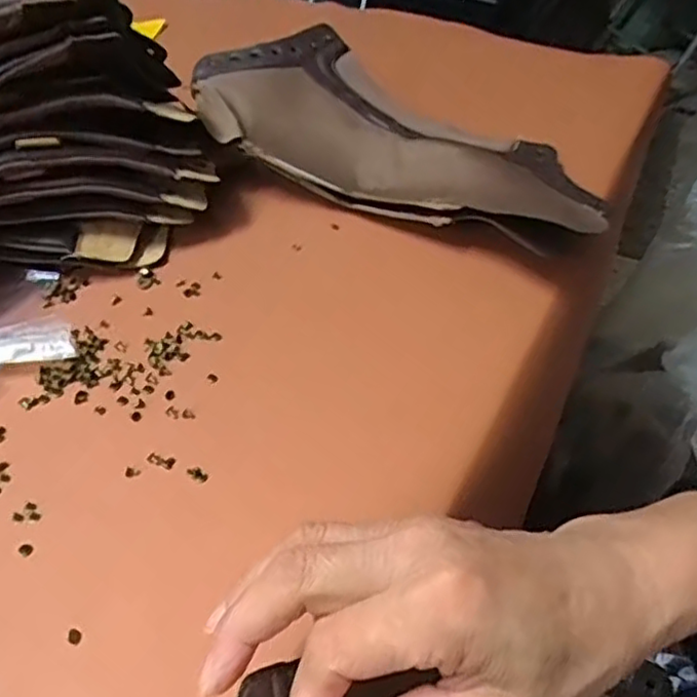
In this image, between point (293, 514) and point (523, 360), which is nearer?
point (293, 514)

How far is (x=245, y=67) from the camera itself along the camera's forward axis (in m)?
0.507

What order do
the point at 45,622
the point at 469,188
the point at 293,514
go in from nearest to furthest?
the point at 45,622 → the point at 293,514 → the point at 469,188

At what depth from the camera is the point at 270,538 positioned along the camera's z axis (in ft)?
1.040

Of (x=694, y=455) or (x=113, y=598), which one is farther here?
(x=694, y=455)

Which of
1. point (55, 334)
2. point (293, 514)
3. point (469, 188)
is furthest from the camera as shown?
point (469, 188)

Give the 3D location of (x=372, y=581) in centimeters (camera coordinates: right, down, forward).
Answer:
(0.7, 7.2, 21.1)

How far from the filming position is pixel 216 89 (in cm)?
48.8

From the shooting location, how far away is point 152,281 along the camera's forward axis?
1.429 ft

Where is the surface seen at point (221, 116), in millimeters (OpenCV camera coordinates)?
(-90, -163, 479)

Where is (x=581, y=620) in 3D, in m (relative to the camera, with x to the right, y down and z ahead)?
(0.070, 0.082, 0.206)

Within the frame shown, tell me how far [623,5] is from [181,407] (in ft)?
5.023

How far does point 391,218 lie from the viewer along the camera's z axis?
17.86 inches

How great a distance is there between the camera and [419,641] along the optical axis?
192 mm

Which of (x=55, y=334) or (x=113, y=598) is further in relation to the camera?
(x=55, y=334)

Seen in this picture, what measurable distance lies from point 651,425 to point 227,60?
0.678m

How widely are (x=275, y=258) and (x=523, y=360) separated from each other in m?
0.173

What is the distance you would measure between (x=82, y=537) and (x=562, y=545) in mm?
210

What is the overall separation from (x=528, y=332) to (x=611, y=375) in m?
0.500

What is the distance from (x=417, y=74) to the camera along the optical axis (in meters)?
0.707

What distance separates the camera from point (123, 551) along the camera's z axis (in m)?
0.309

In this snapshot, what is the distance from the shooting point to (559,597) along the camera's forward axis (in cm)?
20.8
